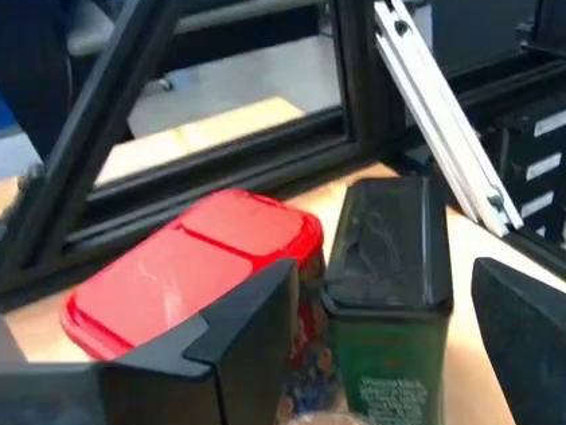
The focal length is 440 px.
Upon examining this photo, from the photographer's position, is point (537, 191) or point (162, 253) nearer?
point (162, 253)

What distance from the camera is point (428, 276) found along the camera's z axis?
0.329 feet

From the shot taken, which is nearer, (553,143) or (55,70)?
(553,143)

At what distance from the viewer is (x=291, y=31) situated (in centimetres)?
60.7

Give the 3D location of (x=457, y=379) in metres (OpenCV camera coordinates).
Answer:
(0.069, 0.067, 0.165)

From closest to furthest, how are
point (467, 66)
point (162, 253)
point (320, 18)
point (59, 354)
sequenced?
point (162, 253), point (59, 354), point (467, 66), point (320, 18)

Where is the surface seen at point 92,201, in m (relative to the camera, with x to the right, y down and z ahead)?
(-0.118, -0.007, 0.290)

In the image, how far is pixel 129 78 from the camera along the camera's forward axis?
0.710ft

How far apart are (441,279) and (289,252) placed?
1.78 inches

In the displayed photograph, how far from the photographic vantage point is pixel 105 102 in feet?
0.718

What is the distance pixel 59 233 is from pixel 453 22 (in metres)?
2.479

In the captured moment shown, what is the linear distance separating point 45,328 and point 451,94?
25.1 cm

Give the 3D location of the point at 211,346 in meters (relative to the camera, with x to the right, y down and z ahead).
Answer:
(-0.010, 0.020, 0.066)

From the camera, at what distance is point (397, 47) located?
0.253 meters

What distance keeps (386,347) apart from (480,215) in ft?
0.558

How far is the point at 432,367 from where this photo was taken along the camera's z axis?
0.102 meters

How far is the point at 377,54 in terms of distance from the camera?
0.274 m

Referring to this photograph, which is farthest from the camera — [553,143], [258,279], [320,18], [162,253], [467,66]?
[320,18]

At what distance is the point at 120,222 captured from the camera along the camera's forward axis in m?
0.268

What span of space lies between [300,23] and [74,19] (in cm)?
28.2

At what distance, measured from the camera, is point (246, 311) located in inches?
3.05

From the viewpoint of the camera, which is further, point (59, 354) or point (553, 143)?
point (553, 143)
